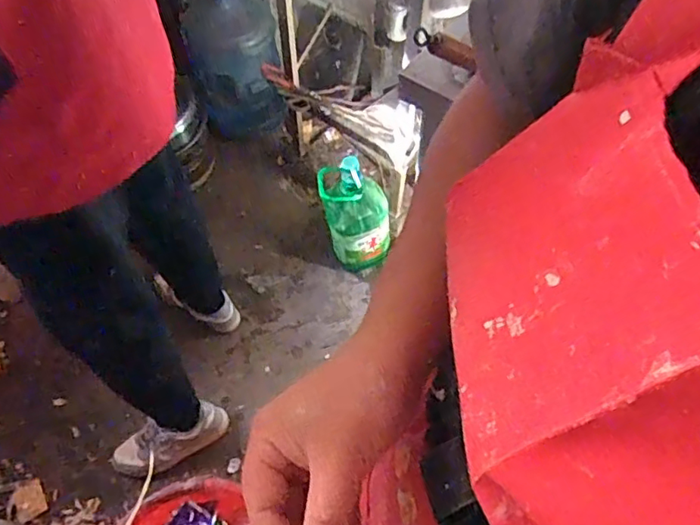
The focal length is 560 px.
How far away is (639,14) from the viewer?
0.195 metres

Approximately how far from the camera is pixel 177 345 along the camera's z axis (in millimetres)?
1422

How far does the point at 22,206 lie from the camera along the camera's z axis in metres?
0.689

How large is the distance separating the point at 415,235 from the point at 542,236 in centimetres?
12.7

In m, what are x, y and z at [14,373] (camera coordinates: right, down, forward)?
(-0.882, 0.292, 1.476)

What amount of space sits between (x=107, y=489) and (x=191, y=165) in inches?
34.95

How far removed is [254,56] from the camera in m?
1.601

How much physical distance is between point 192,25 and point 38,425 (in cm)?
113.8

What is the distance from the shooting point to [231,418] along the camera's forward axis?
1380mm

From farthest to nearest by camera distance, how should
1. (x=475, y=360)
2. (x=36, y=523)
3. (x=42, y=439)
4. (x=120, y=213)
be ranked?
1. (x=120, y=213)
2. (x=42, y=439)
3. (x=36, y=523)
4. (x=475, y=360)

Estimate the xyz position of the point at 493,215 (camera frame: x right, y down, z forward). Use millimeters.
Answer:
(66, -21, 259)

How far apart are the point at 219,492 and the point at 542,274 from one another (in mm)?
1000

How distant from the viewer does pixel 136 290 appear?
58.13 inches

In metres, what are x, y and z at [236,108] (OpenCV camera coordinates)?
(-0.339, -0.459, 1.674)

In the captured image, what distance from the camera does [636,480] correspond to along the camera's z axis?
172mm

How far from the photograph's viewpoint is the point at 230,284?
1571 millimetres

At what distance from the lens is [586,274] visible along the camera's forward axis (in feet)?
0.658

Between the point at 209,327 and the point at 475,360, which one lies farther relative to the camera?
the point at 209,327

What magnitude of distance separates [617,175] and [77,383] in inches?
61.31

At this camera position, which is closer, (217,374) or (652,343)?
(652,343)

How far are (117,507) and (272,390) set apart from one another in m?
0.433

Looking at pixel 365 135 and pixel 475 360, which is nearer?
pixel 475 360

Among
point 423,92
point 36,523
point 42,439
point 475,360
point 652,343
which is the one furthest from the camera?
point 42,439
